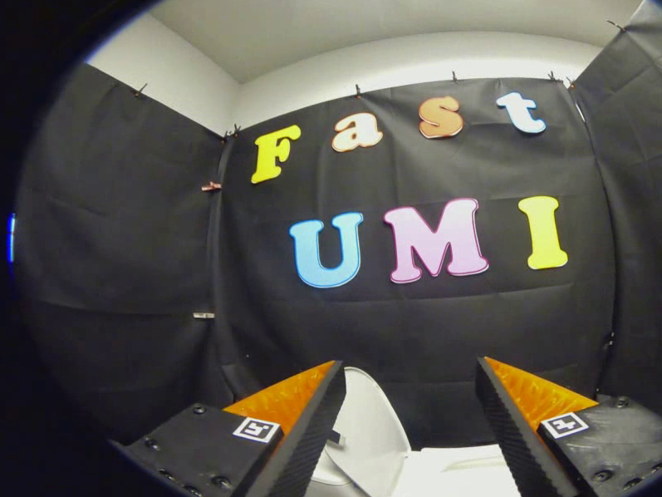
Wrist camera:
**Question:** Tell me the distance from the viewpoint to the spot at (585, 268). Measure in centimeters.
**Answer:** 68.3 cm.

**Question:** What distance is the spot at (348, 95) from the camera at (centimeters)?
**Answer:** 135.6 cm.

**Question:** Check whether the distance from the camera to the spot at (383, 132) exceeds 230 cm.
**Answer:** No.

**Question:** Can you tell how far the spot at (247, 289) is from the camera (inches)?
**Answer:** 49.1 in.

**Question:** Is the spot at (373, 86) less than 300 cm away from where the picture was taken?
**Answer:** Yes.

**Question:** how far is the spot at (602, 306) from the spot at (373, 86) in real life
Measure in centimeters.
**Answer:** 175.5 cm.

